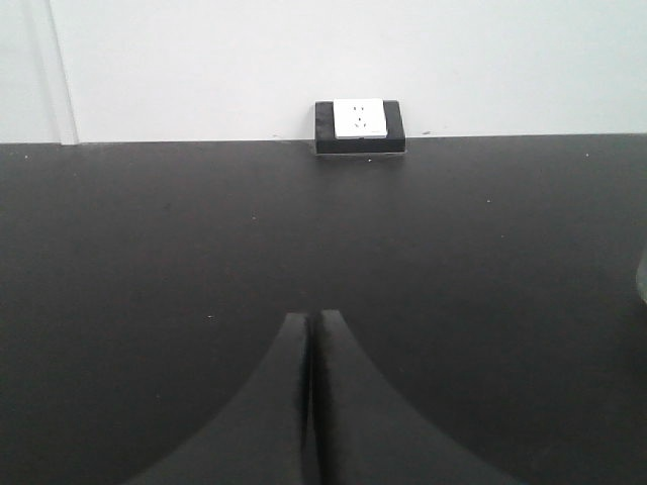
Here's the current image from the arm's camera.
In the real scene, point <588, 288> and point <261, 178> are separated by 429 millimetres, point to point.
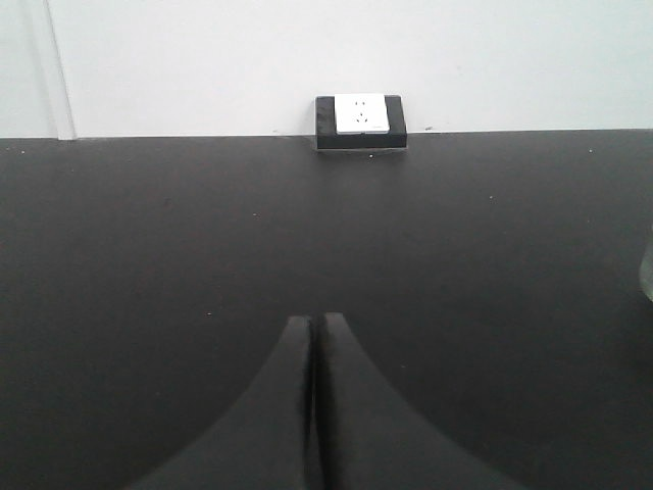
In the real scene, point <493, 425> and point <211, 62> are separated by 715 millimetres, point to point.
